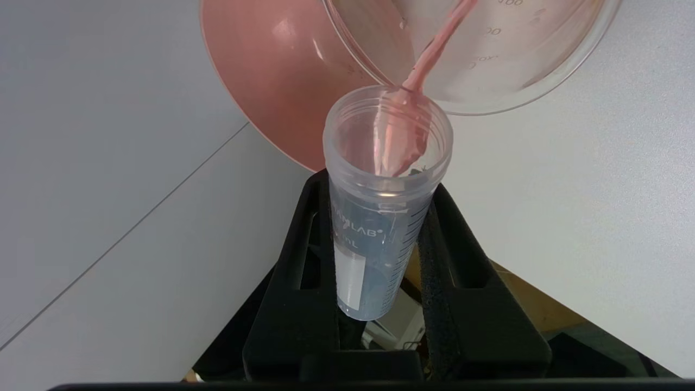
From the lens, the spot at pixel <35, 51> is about 21.1 cm away.
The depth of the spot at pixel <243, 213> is 54.6 cm.
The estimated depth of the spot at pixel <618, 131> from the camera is 19.8 cm.
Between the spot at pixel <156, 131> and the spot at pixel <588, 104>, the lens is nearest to the spot at pixel <588, 104>.
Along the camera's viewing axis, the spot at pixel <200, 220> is 45.7 cm out.
